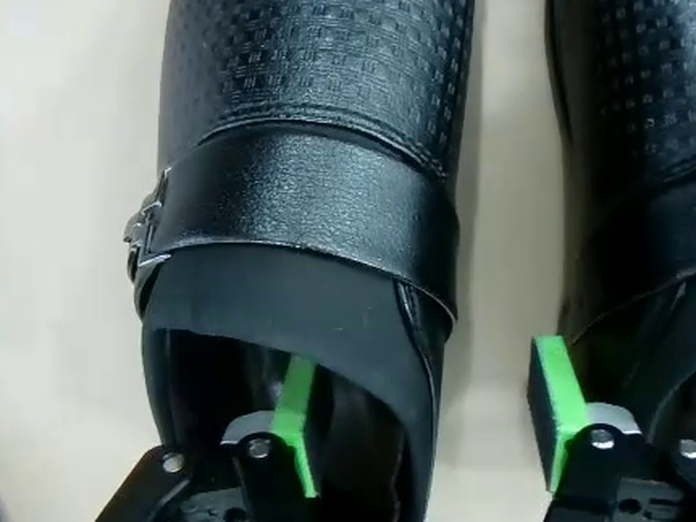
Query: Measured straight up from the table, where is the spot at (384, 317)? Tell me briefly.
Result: It's 9.3 cm up.
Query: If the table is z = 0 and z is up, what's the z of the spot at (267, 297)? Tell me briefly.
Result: Its height is 9.7 cm.
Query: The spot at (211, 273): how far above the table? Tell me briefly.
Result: Its height is 9.4 cm.
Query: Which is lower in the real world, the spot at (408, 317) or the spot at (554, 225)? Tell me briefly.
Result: It's the spot at (554, 225).
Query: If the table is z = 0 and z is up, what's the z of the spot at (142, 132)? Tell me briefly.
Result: It's 0.0 cm up.
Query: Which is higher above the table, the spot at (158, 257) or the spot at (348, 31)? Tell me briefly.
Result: The spot at (158, 257) is higher.
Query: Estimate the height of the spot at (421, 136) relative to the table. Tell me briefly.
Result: It's 6.4 cm up.
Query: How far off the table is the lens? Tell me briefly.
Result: It's 18.6 cm up.
